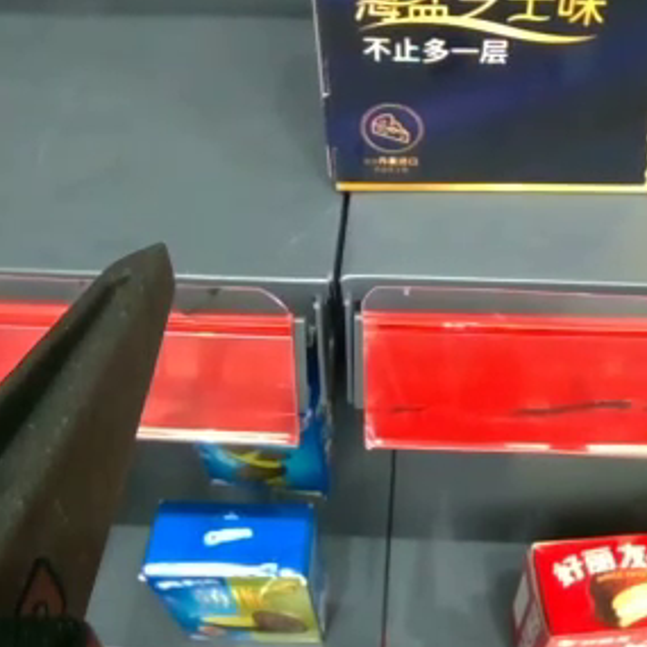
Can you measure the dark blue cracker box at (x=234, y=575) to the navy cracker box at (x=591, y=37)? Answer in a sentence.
Measured point to point, the dark blue cracker box at (x=234, y=575) and the navy cracker box at (x=591, y=37) are 14.9 inches apart.
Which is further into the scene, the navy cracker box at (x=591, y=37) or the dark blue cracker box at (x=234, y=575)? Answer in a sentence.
Of the navy cracker box at (x=591, y=37) and the dark blue cracker box at (x=234, y=575), the one sitting further away is the dark blue cracker box.
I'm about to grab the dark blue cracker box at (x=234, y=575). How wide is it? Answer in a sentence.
The width across the dark blue cracker box at (x=234, y=575) works out to 4.2 inches.
